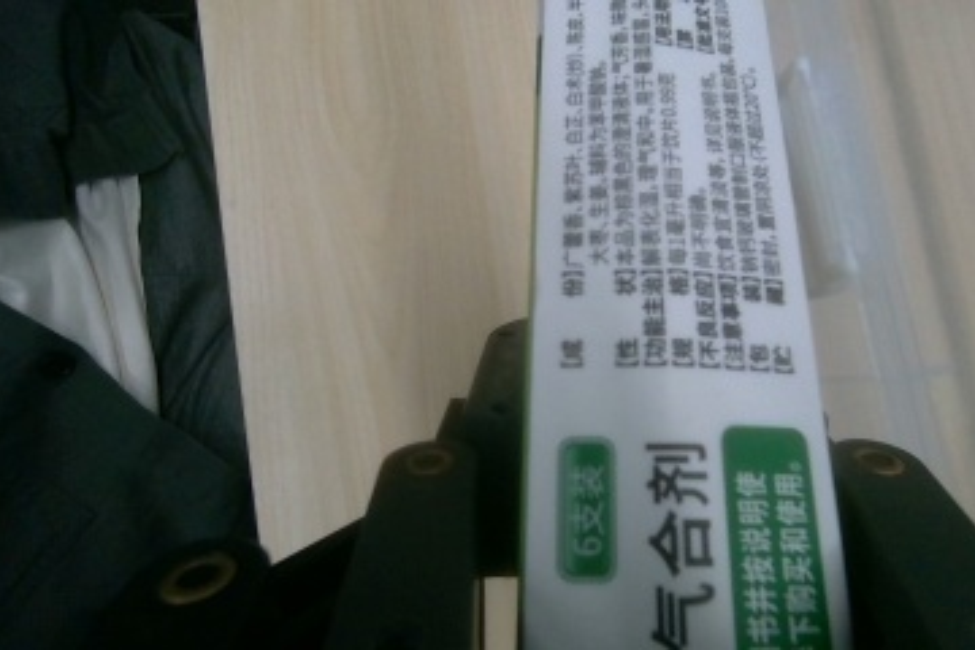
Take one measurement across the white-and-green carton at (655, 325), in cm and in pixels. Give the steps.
Actual size ~ 3.4 cm
Opposite edges: (532, 325), (808, 325)
Size in the image = 808 - 532 = 276 px
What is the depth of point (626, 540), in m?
0.06
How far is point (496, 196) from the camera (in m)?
0.25
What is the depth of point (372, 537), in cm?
6.1
